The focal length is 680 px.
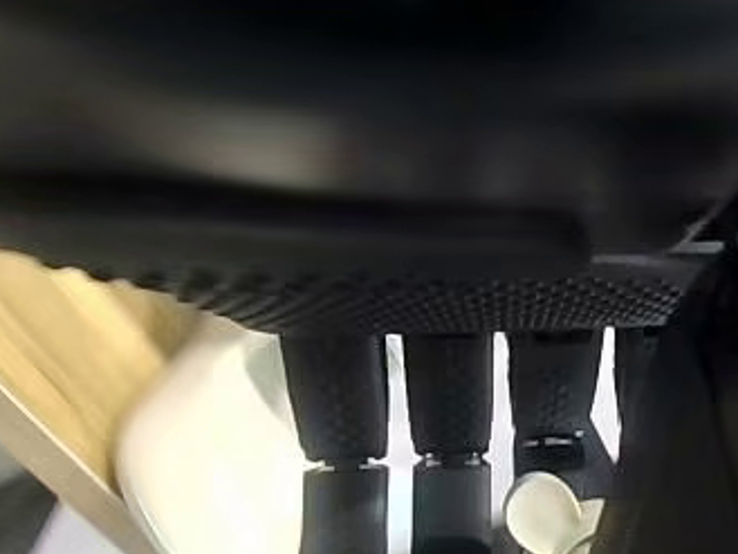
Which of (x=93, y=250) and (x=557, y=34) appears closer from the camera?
(x=557, y=34)

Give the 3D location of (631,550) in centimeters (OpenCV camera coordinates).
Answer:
(2.3, 2.4, 5.5)

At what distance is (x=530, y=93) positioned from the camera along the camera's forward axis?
0.048 meters

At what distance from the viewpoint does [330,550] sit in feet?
0.475

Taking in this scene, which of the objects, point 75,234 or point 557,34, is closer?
point 557,34

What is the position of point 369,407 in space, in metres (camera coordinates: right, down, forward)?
(0.000, 0.027, 0.143)

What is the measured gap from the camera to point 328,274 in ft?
0.233

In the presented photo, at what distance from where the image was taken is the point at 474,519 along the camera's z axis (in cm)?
14.5

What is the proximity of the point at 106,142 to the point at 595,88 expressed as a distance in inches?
1.39

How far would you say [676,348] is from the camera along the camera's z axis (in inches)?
2.25

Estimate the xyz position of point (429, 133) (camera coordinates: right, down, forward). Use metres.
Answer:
(0.004, -0.010, 0.051)

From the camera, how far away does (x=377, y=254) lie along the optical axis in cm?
6.3

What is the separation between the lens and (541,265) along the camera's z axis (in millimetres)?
63

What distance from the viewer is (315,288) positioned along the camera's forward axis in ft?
0.273

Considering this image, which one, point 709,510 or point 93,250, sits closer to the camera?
point 709,510

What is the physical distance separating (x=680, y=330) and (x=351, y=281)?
36 mm

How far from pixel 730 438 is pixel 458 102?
1.25 inches

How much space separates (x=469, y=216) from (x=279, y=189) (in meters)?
0.015

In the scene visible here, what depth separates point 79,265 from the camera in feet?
0.234

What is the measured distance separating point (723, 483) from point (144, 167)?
0.050 m

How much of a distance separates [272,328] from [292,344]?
0.034 metres
